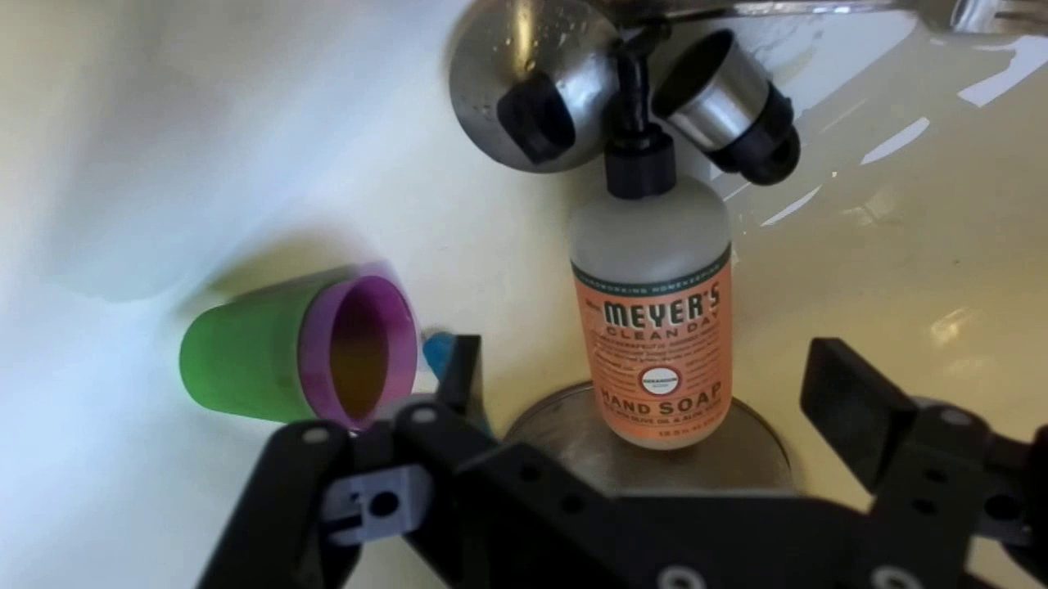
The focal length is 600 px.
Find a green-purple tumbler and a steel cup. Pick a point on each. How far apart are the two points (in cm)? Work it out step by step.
Green-purple tumbler: at (254, 359), depth ≈ 27.7 cm
Steel cup: at (713, 98), depth ≈ 20.2 cm
Offset in the image plane ≈ 21.1 cm
Depth offset = 27.7 - 20.2 = 7.5 cm
Total distance = √(offset in the image plane² + depth offset²) = √(21.1² + 7.5²) = 22.4 cm
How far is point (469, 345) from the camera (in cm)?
14.9
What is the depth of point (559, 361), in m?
0.336
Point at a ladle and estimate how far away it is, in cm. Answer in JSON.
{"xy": [487, 68], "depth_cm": 21.6}
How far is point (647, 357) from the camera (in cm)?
24.0
